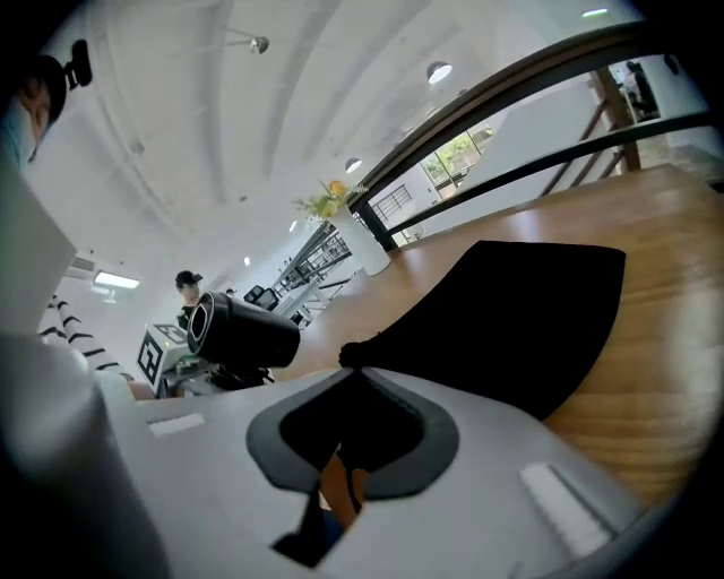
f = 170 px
### Say which is nearer to the lens: the spot at x=393, y=259 or the spot at x=394, y=278.
(A) the spot at x=394, y=278
(B) the spot at x=393, y=259
A

### Quick one: depth of the spot at x=333, y=309?
(A) 59 centimetres
(B) 36 centimetres
A

### Please report the distance between the lens and the spot at x=236, y=165.
(A) 268 centimetres
(B) 462 centimetres
A

### Distance of the spot at x=391, y=276 from the lens?
(A) 121 centimetres
(B) 30 centimetres
(C) 76 centimetres
(D) 48 centimetres
D

### I want to know how far the spot at x=287, y=157 is from the camera.
(A) 172 centimetres
(B) 339 centimetres
(C) 87 centimetres
(D) 44 centimetres
B

